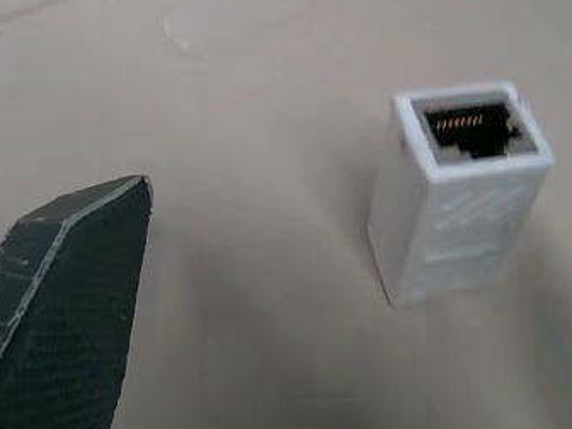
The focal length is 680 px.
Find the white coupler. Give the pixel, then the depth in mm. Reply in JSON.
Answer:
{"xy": [458, 188], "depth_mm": 93}

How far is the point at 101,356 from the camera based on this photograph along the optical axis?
80mm

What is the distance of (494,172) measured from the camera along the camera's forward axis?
0.09 metres

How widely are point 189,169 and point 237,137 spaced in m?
0.01

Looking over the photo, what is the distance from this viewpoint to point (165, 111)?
5.76 inches

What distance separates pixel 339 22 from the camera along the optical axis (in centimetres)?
16.8

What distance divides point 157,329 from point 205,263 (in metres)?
0.01

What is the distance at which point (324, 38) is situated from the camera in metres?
0.16

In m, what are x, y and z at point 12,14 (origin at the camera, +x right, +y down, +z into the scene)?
(-0.070, -0.051, 0.170)

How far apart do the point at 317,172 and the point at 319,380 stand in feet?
0.14

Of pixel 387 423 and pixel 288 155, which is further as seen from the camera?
pixel 288 155

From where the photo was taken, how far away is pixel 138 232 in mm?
99

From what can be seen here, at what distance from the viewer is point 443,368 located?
0.11 m

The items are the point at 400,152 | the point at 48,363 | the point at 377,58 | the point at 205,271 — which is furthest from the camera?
the point at 377,58

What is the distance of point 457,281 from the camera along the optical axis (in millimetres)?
115

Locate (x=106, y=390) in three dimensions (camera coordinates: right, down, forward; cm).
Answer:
(-2.1, 2.0, 8.1)

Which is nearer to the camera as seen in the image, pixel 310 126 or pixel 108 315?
pixel 108 315

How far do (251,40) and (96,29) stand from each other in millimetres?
39
